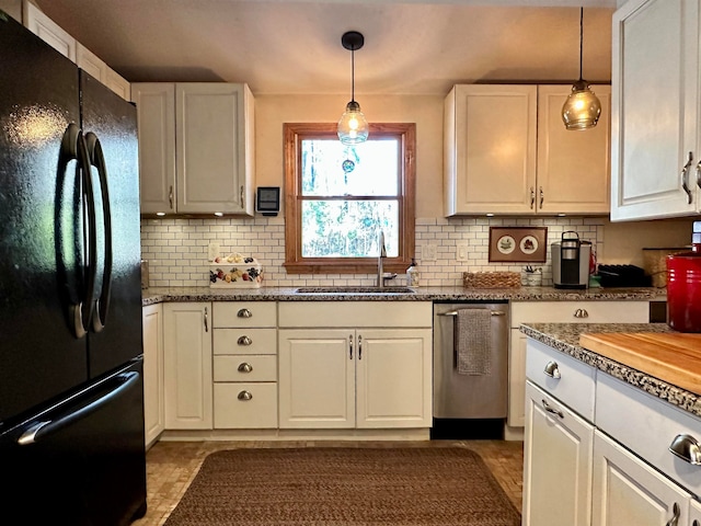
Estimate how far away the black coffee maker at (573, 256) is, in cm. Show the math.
Edge pixels: (571, 231), (571, 288)
Real span ≈ 38.9 cm
Apparent span = 288 - 231 = 57 px
Focal length ≈ 410 px
Depth = focal length × real span / apparent span = 410 × 38.9 / 57 = 279.8 cm
